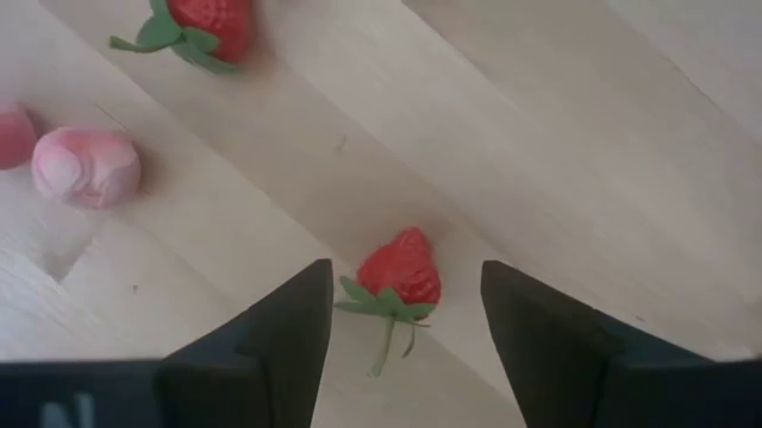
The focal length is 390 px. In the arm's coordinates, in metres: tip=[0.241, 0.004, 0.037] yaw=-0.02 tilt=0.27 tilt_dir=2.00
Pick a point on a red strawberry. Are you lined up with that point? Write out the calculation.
Red strawberry: at (401, 272)
Going straight down, the gripper lands at: (419, 251)
Gap right in the image ≈ -0.006 m
Gap up in the image ≈ -0.006 m
Image right, in the arm's axes = (cos(yaw), sin(yaw)) = (cos(-0.02), sin(-0.02)) = (1.000, -0.020)
Image up, in the arm's axes = (-sin(yaw), cos(yaw)) = (0.020, 1.000)
Move = gap right × image right + gap up × image up = -0.006 × (1.000, -0.020) + (-0.006) × (0.020, 1.000) = (-0.006, -0.006) m
Goal = tip + move = (0.241, 0.004) + (-0.006, -0.006) = (0.235, -0.002) m
Length of the move = √((-0.006)² + (-0.006)²) = 0.008 m
Lined up (within 0.02 m)? 0.008 < 0.02, so yes
